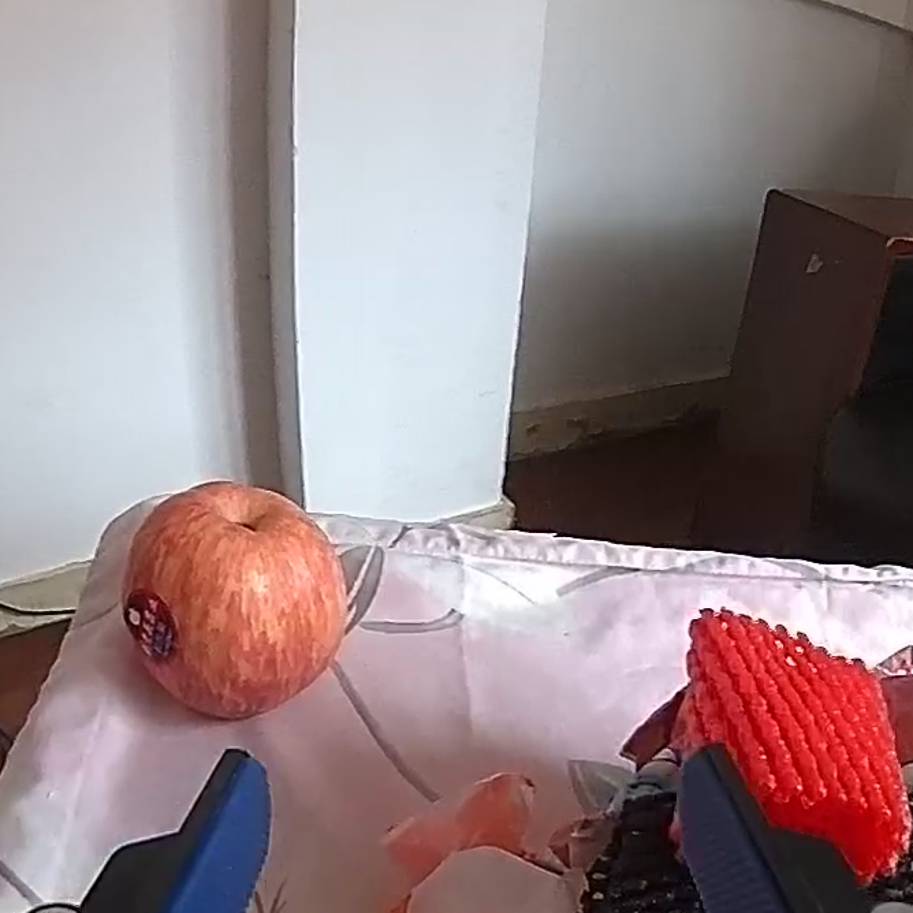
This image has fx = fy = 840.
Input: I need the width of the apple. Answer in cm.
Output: 7.7
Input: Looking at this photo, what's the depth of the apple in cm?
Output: 26.7
